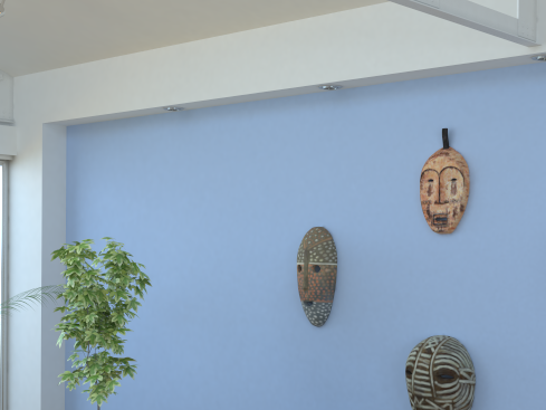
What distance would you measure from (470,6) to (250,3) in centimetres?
158

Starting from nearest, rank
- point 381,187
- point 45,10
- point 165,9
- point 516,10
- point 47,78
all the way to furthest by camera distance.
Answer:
point 516,10 → point 381,187 → point 165,9 → point 45,10 → point 47,78

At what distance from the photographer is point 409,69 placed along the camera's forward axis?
4.76 m

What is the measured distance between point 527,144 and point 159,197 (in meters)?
2.51

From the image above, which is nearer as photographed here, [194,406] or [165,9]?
[165,9]

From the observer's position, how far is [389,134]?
16.6 ft

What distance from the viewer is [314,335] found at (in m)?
5.33

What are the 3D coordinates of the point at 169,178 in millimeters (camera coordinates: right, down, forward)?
(-645, -165, 6152)

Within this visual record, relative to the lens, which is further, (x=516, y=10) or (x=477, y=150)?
(x=477, y=150)

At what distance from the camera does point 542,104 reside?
14.8 ft

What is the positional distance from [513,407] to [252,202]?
192 cm

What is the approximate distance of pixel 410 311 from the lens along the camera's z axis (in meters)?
4.93

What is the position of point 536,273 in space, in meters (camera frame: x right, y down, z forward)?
(1.19, 0.31, 4.49)

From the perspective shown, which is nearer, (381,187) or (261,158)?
(381,187)

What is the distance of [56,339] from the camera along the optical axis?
6.74 metres

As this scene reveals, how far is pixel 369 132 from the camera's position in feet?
16.9

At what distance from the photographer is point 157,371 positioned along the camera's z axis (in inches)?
242

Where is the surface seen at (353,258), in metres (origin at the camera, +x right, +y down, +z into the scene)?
(0.42, 0.28, 5.18)

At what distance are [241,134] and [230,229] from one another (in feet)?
1.82

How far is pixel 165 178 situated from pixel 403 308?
75.7 inches

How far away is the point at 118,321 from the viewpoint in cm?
485

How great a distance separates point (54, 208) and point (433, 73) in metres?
3.07

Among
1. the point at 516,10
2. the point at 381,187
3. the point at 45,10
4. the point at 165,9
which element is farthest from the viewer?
the point at 45,10
